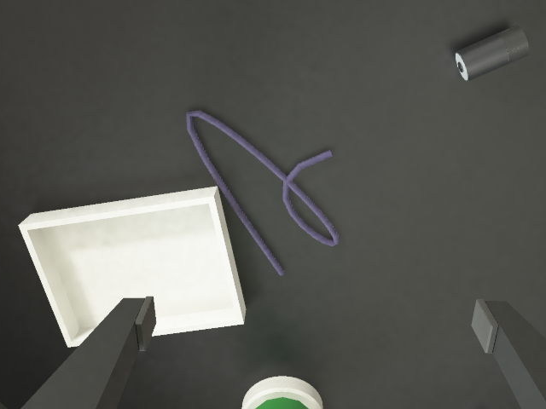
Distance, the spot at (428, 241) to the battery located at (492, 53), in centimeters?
18.2 centimetres
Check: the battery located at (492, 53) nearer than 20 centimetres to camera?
no
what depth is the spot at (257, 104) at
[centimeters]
44.8 centimetres
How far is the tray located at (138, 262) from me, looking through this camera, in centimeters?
51.0 centimetres
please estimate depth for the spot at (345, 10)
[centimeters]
41.6 centimetres
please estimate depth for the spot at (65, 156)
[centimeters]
47.3 centimetres
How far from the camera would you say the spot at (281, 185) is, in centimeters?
47.7 centimetres
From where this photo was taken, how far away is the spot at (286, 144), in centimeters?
46.1 centimetres
